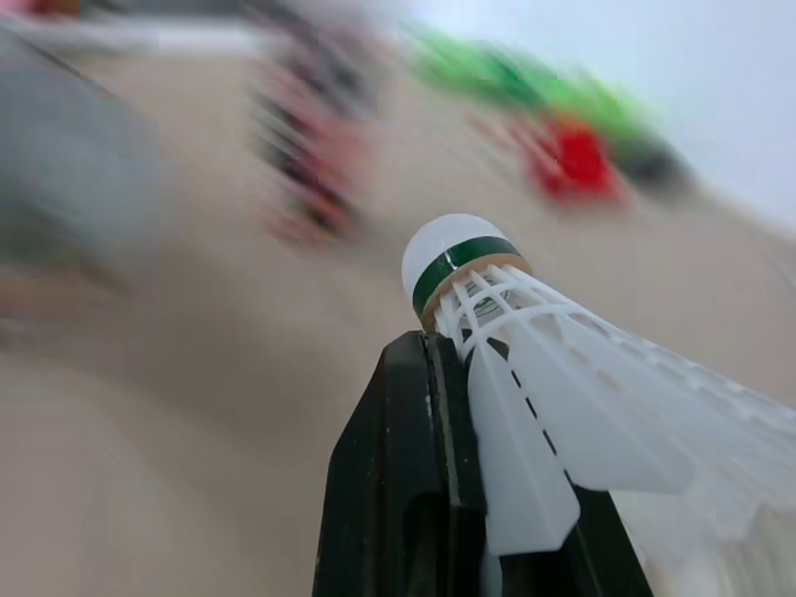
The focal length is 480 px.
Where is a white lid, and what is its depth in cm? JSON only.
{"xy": [443, 233], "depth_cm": 10.2}
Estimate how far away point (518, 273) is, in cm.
9.2
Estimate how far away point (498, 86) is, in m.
0.66
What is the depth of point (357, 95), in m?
0.29
